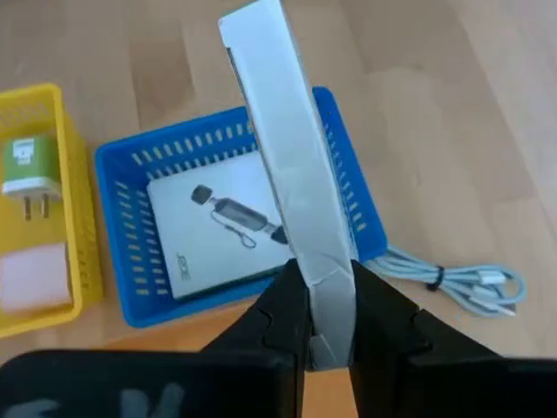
In this picture, how far from the camera is the white boxed card at 294,174?
84mm from the camera.

How far is the blue basket at 129,232 from where the picture was taken?
Somewhere near 231mm.

Tell me how far into the scene pixel 208,360 sits, measured from the camera.
The depth is 35mm.

Report the depth value at the pale pink block at 33,279.
The pale pink block at 33,279 sits about 235mm away.

If you stretched a string from the pale pink block at 33,279 straight to the white boxed card at 294,174, how long would it be?
Around 226mm, point to point.

